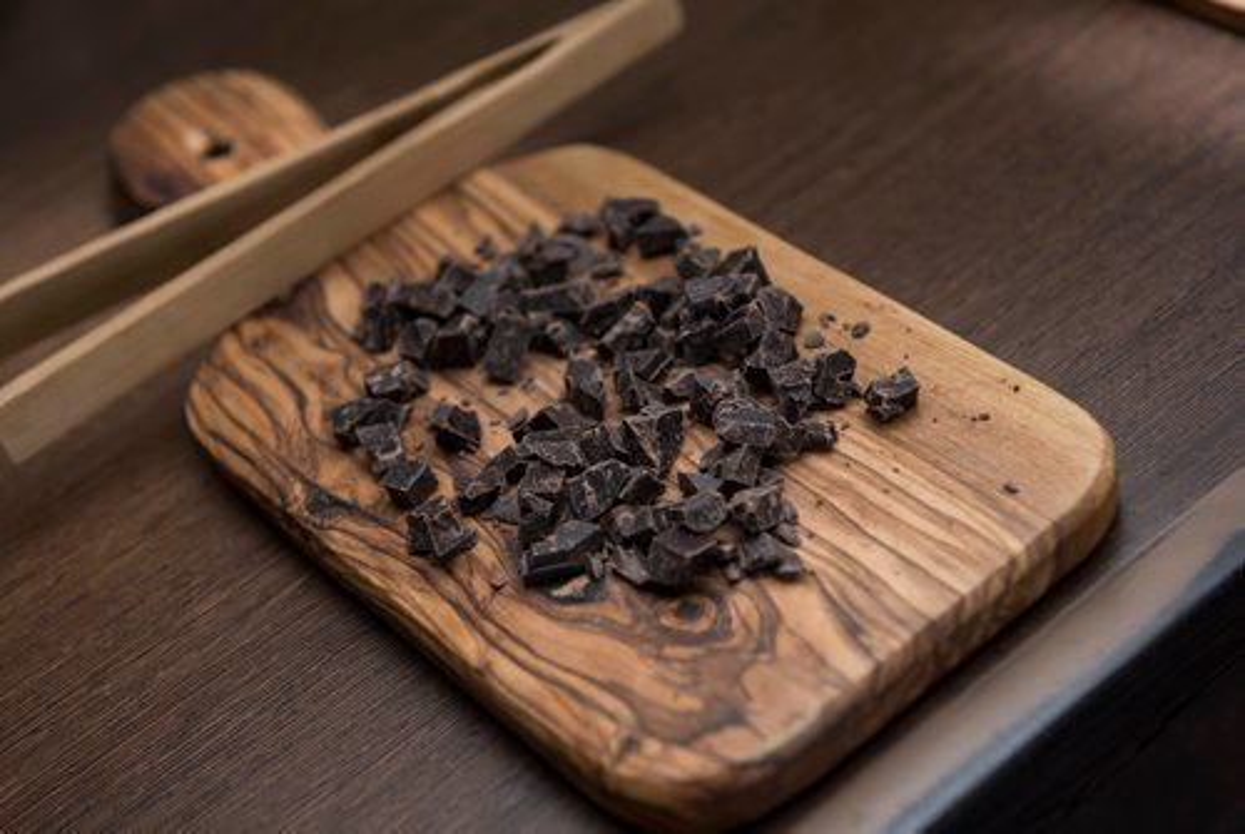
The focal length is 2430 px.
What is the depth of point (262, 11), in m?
0.868
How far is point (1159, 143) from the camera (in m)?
0.688
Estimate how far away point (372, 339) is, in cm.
67.2
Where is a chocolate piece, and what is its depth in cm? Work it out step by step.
Pixel: (364, 417)
Edges: (329, 426), (407, 407)
Apparent size = √((407 - 329)² + (426 - 407)²) = 80 px
Actual size ≈ 2.1 cm
Depth = focal length × actual size / apparent size = 2430 × 2.1 / 80 = 63.8 cm
